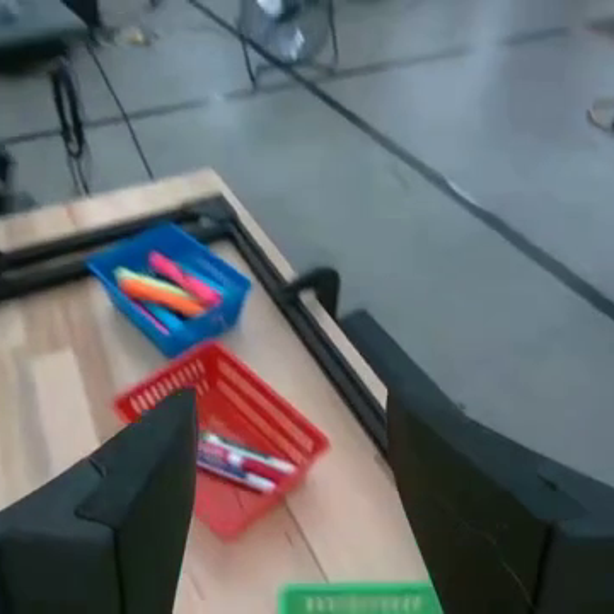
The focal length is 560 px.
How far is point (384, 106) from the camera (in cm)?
297.7
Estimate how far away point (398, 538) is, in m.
0.433
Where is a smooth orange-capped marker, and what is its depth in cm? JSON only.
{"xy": [140, 287], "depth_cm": 59.6}
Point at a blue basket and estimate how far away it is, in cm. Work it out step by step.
Position in the image: (162, 239)
Opposite edges: (131, 321), (205, 247)
Size in the image = √((205 − 131)² + (321 − 247)²) = 105 px
Actual size ≈ 11.9 cm
Depth = focal length × actual size / size in the image = 560 × 11.9 / 105 = 63.5 cm
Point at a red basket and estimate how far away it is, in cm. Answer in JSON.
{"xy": [243, 410], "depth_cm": 51.0}
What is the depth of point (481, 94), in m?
3.063
